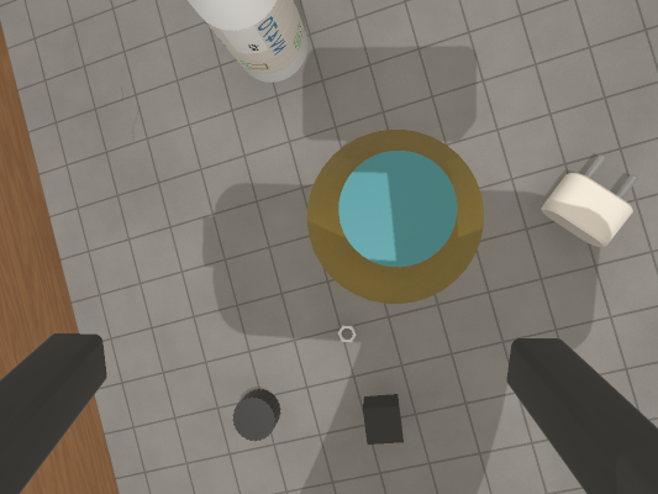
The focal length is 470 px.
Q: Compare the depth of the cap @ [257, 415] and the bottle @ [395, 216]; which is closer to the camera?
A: The bottle
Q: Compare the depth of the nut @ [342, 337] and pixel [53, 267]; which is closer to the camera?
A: The nut @ [342, 337]
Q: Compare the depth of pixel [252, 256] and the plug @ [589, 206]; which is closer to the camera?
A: The plug @ [589, 206]
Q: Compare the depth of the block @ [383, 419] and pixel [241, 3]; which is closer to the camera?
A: Pixel [241, 3]
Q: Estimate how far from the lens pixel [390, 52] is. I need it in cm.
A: 27.9 centimetres
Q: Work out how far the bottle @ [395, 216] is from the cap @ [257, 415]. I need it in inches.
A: 7.8 inches
